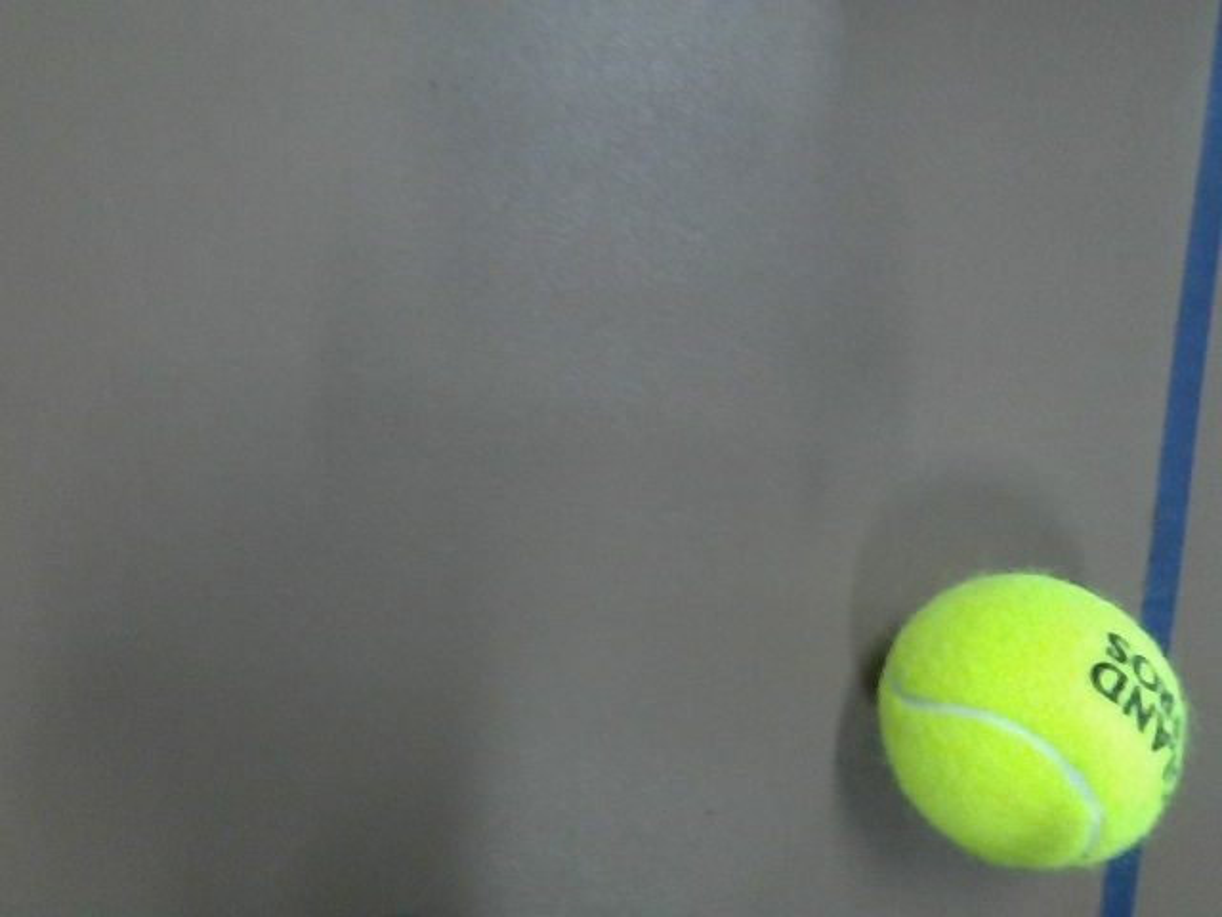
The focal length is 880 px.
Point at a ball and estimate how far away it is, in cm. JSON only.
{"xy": [1033, 711], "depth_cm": 19.5}
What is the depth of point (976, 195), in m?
0.256
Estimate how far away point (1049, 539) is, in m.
0.257
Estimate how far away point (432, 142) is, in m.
0.247
